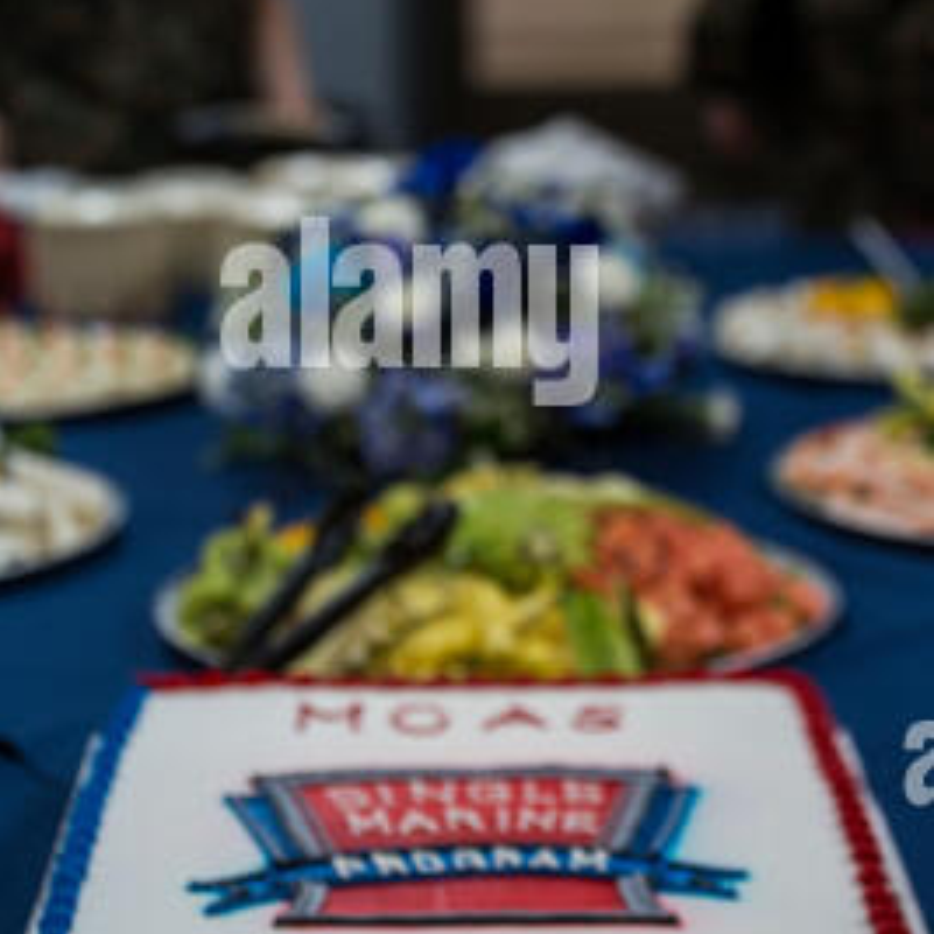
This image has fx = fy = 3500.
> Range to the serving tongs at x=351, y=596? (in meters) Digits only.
1.986
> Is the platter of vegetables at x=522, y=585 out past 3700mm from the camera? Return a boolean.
False
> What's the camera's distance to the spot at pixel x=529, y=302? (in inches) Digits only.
100.5
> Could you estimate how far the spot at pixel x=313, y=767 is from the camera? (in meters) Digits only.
1.720
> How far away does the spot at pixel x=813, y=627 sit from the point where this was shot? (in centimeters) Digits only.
210.9
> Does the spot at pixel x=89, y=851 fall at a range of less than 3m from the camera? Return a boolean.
True
